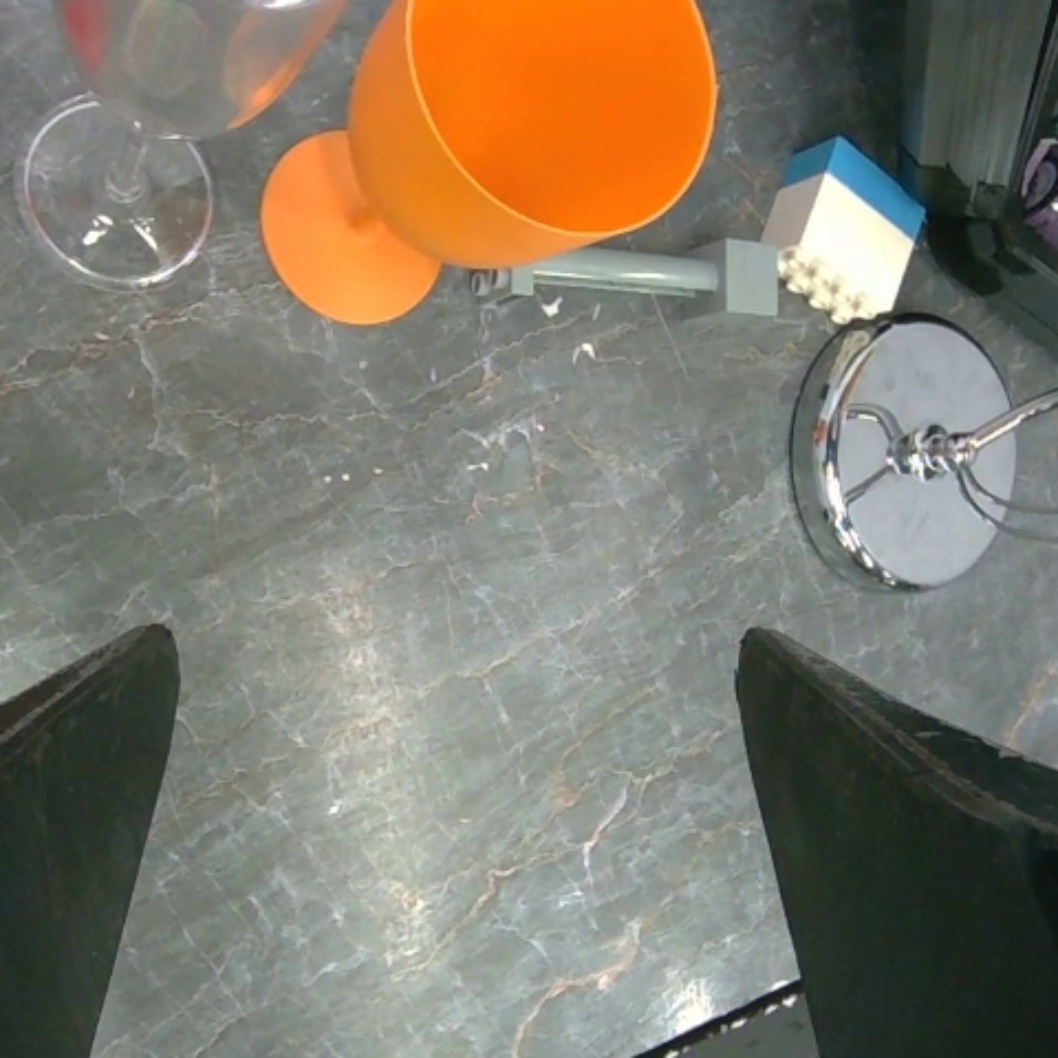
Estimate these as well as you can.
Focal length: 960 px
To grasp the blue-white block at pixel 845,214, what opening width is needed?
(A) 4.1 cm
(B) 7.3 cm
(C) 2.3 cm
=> (B) 7.3 cm
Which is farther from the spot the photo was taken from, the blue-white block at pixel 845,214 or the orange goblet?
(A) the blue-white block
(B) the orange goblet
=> (A) the blue-white block
